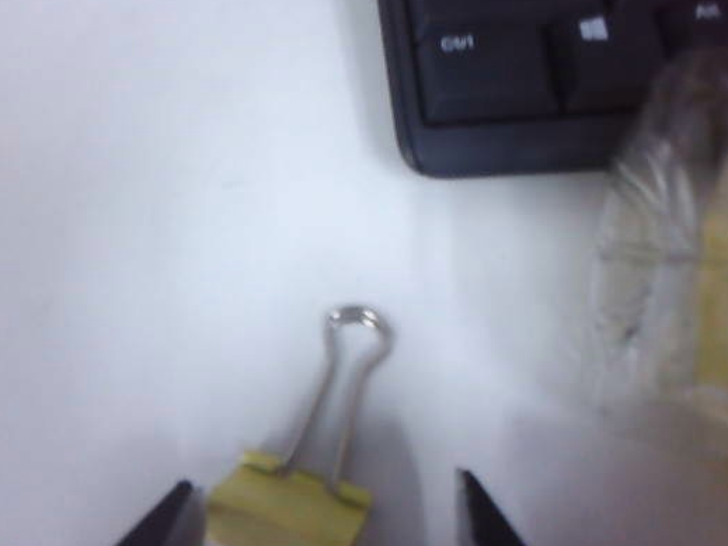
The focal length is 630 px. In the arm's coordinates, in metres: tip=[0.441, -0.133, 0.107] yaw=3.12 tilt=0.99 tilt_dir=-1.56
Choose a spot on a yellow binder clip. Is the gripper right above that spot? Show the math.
Yellow binder clip: pixel (296, 521)
Where the gripper would land: (343, 509)
Offset right in the image ≈ -0.008 m
Offset up in the image ≈ -0.002 m
Image right, in the arm's axes = (cos(yaw), sin(yaw)) = (cos(3.12), sin(3.12)) = (-1.000, 0.022)
Image up, in the arm's axes = (-sin(yaw), cos(yaw)) = (-0.022, -1.000)
Move = offset right × image right + offset up × image up = -0.008 × (-1.000, 0.022) + (-0.002) × (-0.022, -1.000) = (0.008, 0.002) m
Target = tip + move = (0.441, -0.133) + (0.008, 0.002) = (0.449, -0.131) m
Length of the move = √(0.008² + 0.002²) = 0.008 m
Lined up (within 0.02 m)? 0.008 < 0.02, so yes
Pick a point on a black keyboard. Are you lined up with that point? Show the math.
Black keyboard: pixel (536, 16)
Where the gripper would land: (343, 509)
Offset right in the image ≈ 0.038 m
Offset up in the image ≈ 0.096 m
Image right, in the arm's axes = (cos(yaw), sin(yaw)) = (cos(3.12), sin(3.12)) = (-1.000, 0.022)
Image up, in the arm's axes = (-sin(yaw), cos(yaw)) = (-0.022, -1.000)
Move = offset right × image right + offset up × image up = 0.038 × (-1.000, 0.022) + 0.096 × (-0.022, -1.000) = (-0.040, -0.095) m
Target = tip + move = (0.441, -0.133) + (-0.040, -0.095) = (0.401, -0.228) m
Length of the move = √((-0.040)² + (-0.095)²) = 0.103 m
Lined up (within 0.02 m)? 0.103 ≥ 0.02, so no
